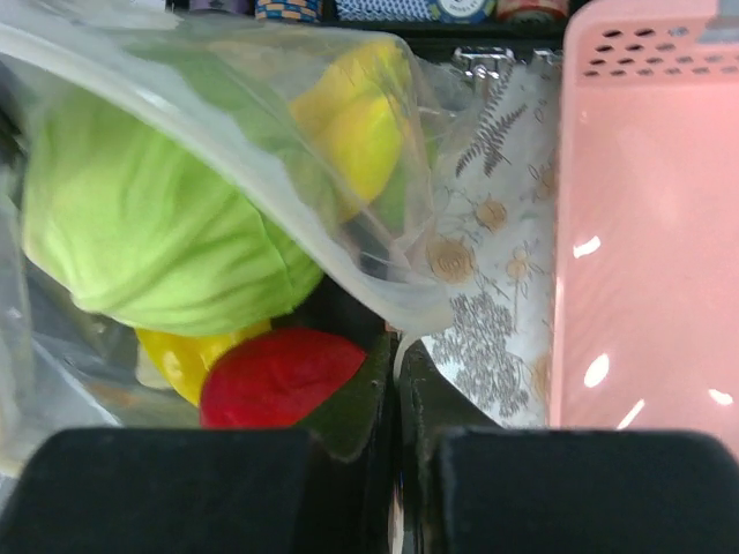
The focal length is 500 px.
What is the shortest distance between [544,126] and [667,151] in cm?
7.6

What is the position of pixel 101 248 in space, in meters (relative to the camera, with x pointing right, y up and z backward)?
(-0.069, 0.007, -0.133)

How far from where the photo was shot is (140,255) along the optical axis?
13.3 cm

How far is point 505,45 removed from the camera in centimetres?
27.3

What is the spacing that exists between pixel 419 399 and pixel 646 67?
0.879ft

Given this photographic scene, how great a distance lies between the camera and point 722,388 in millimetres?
291

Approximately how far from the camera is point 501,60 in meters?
0.279

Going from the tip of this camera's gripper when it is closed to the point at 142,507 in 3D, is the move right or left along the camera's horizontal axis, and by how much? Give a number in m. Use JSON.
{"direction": "left", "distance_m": 0.023}

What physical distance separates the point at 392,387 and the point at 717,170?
0.946 ft

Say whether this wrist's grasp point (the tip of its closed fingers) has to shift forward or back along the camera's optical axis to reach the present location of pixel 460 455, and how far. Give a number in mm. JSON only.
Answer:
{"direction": "back", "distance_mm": 116}

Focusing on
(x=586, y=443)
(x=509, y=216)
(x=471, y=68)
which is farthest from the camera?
(x=509, y=216)

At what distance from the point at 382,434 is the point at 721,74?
310 millimetres

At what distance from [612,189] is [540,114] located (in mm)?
65

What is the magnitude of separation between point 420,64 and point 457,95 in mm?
31

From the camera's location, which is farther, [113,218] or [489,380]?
[489,380]

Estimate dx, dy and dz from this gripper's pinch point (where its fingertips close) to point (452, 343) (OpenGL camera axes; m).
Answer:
(0.046, -0.024, -0.178)

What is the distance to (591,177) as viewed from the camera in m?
0.302

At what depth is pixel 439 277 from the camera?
0.327m

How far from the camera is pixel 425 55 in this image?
0.986 ft

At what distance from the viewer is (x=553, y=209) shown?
0.308 metres

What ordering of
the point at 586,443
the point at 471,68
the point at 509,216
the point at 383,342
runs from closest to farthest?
1. the point at 586,443
2. the point at 383,342
3. the point at 471,68
4. the point at 509,216

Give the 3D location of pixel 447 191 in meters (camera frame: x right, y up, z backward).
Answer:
(0.051, 0.055, -0.321)

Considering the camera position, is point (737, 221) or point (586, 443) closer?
point (586, 443)

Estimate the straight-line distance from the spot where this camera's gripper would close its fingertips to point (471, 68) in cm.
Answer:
19.8

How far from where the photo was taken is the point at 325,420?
0.082 metres

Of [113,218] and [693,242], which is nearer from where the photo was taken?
[113,218]

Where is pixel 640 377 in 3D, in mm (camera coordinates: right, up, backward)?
(171, -64, -302)
